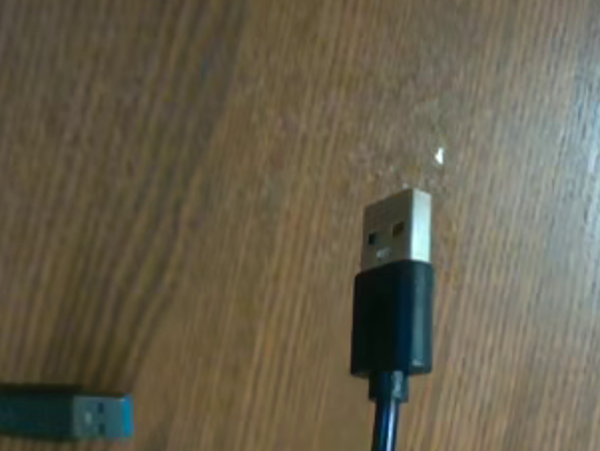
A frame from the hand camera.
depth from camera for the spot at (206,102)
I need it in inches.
7.6 inches, roughly.
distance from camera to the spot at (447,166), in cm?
The depth is 19.1 centimetres.
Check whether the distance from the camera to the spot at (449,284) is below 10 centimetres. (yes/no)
No
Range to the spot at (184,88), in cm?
Roughly 19.4 centimetres.
